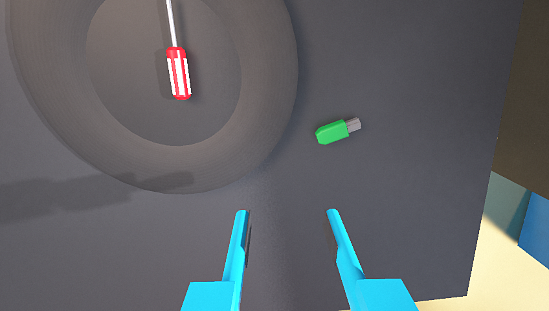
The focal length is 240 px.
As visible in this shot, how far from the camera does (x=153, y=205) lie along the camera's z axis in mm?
305

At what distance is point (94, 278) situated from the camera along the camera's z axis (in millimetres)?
353

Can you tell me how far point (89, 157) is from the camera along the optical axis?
0.861ft

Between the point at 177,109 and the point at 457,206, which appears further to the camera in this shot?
the point at 457,206

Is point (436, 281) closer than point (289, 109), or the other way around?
point (289, 109)

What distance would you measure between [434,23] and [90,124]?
363 millimetres

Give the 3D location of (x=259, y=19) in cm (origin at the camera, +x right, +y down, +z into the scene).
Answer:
(-1.4, -12.4, 21.5)

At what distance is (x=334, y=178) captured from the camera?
290mm

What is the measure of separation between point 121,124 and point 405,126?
31.6 cm

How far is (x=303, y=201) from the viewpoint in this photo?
11.90 inches

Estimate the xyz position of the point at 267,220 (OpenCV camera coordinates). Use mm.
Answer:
(-10, 86, 313)

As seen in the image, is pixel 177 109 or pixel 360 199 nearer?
pixel 177 109

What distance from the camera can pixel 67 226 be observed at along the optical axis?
31.7cm

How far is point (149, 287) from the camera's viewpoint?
0.36m

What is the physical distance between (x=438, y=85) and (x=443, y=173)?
0.11m

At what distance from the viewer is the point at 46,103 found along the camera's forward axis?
0.791 feet

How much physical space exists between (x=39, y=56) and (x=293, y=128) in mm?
258
